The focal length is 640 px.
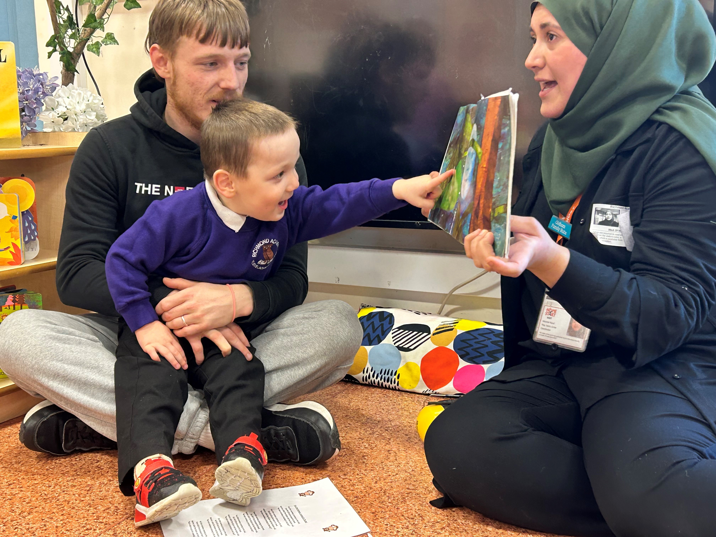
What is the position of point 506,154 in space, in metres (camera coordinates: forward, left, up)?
(0.93, -0.22, 0.17)

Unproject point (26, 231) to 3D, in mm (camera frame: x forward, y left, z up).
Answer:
(1742, 905, 102)

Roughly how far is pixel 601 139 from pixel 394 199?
418 mm

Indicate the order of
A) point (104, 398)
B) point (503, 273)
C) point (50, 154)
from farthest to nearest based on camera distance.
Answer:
point (50, 154) > point (104, 398) > point (503, 273)

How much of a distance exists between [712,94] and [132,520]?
1.66 m

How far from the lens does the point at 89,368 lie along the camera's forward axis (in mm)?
1327

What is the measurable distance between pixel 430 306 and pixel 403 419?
2.02 ft

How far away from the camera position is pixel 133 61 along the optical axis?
243 cm

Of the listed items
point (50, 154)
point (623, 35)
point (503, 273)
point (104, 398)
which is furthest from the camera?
point (50, 154)

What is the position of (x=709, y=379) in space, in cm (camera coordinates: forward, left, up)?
(109, -60, -19)

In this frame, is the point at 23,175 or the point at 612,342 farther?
the point at 23,175

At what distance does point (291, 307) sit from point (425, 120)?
79 cm

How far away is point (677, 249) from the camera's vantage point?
104 cm

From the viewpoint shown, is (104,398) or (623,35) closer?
(623,35)

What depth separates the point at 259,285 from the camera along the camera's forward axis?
4.61 feet

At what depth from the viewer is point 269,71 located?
2133 millimetres

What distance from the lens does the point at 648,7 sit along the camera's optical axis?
1.11 metres

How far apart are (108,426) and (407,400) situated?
0.82 metres

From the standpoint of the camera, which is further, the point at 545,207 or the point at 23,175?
the point at 23,175

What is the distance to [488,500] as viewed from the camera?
1112mm

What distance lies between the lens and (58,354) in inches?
52.0

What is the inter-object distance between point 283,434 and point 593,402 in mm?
619

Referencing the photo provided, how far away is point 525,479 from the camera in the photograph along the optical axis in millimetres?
1073
